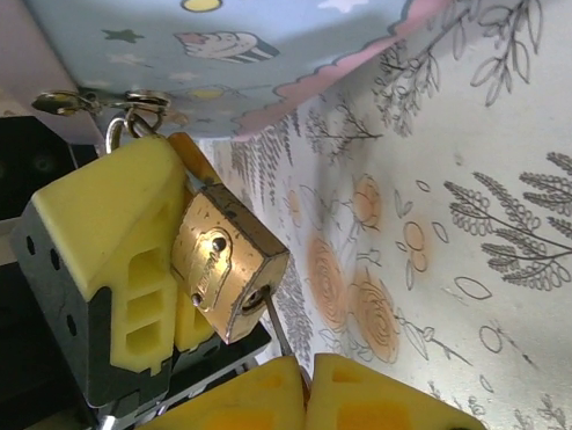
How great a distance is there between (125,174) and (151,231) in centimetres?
1.5

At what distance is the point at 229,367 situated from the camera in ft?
0.546

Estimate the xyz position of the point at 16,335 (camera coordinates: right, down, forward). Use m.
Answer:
(-0.085, 0.038, 0.144)

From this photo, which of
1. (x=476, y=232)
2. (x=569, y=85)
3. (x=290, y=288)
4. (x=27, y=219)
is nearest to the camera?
(x=569, y=85)

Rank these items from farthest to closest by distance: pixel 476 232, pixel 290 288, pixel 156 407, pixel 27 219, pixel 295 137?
pixel 290 288
pixel 295 137
pixel 156 407
pixel 27 219
pixel 476 232

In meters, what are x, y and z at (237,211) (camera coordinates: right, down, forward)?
(-0.011, -0.001, 0.105)

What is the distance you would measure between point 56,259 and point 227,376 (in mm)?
81

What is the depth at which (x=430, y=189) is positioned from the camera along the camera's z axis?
10.8 cm

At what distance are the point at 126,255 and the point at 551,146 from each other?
9.1cm

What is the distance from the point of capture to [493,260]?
0.298 ft

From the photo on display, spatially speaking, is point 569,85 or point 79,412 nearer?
point 569,85

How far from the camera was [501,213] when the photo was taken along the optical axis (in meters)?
0.086

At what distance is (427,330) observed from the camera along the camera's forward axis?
0.391 ft

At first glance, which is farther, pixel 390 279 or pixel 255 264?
pixel 390 279

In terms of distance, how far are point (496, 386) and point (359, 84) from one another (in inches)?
3.42

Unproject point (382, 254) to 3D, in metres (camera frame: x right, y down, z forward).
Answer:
(0.029, 0.012, 0.136)

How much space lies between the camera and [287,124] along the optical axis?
0.661 feet

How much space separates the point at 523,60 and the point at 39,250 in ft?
0.401

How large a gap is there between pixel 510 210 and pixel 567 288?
0.056 feet

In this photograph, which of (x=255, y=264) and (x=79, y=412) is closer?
(x=255, y=264)

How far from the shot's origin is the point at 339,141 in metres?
0.152

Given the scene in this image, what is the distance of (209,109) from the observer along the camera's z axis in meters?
0.134

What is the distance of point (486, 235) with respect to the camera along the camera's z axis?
92mm
